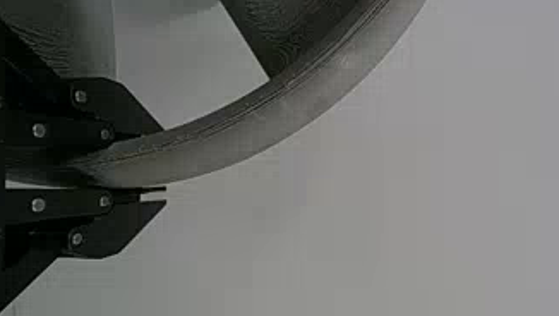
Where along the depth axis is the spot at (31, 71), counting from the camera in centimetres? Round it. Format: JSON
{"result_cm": 11}

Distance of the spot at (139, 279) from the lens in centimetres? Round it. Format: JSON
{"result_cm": 31}

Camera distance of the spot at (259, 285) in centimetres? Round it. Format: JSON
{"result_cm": 29}

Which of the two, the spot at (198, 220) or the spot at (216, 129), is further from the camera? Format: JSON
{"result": "spot at (198, 220)"}

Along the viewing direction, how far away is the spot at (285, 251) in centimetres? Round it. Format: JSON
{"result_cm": 29}

